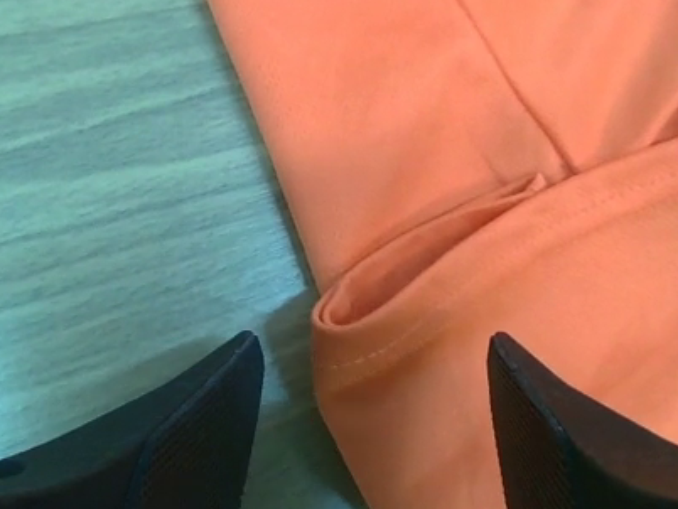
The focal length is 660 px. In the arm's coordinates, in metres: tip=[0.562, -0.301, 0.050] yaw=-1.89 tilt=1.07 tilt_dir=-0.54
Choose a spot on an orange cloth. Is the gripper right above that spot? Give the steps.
Orange cloth: at (550, 83)
Spot straight below the gripper: (364, 347)
Offset right in the picture ~ 0.057 m
Offset up in the picture ~ 0.077 m
Picture right, in the arm's axes = (cos(yaw), sin(yaw)) = (cos(-1.89), sin(-1.89)) = (-0.314, -0.949)
Picture up, in the arm's axes = (-sin(yaw), cos(yaw)) = (0.949, -0.314)
Move = offset right * picture right + offset up * picture up = 0.057 * (-0.314, -0.949) + 0.077 * (0.949, -0.314) = (0.055, -0.078) m
Goal = tip + move = (0.562, -0.301) + (0.055, -0.078) = (0.617, -0.379) m
Distance to move = sqrt(0.055**2 + (-0.078)**2) = 0.095 m
Lined up (within 0.02 m)? 0.095 >= 0.02, so no
